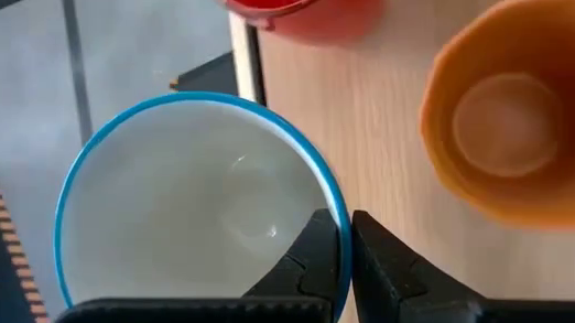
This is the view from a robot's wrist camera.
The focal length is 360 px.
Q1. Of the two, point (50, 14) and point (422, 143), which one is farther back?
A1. point (50, 14)

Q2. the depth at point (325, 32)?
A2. 19.5 cm

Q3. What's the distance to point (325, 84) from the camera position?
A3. 25.2 cm

